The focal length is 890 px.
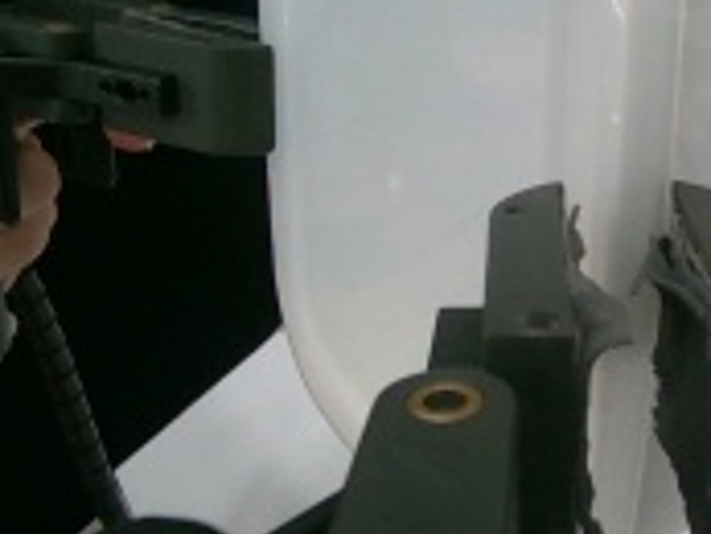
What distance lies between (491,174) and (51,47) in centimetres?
10.8

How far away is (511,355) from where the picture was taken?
2.95 inches

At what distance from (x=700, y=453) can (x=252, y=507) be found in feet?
1.48

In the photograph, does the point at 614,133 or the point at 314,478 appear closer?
the point at 614,133

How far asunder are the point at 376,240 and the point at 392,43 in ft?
0.14

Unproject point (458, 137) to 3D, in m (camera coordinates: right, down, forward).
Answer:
(0.018, -0.022, 0.153)

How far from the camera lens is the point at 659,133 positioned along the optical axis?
99 millimetres

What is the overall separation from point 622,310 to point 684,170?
25mm

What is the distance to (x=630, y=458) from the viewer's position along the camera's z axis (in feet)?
0.36

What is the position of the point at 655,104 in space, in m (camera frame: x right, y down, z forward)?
(0.034, -0.019, 0.097)

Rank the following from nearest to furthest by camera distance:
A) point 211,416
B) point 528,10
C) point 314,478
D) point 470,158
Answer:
point 528,10, point 470,158, point 314,478, point 211,416

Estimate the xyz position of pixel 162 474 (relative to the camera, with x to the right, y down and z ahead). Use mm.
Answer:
(-109, 121, 567)

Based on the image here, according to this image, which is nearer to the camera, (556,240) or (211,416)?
(556,240)

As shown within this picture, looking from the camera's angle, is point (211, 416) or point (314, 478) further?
point (211, 416)

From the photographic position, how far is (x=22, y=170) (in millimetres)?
258

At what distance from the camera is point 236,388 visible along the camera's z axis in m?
0.58

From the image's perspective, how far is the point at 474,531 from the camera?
0.06m

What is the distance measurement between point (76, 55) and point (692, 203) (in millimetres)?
152

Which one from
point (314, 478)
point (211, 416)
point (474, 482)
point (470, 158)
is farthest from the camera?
point (211, 416)

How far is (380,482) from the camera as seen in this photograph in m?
0.06

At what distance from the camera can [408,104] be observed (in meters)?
0.17

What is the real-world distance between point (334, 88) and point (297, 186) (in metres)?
0.03

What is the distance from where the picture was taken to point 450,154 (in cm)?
15.8
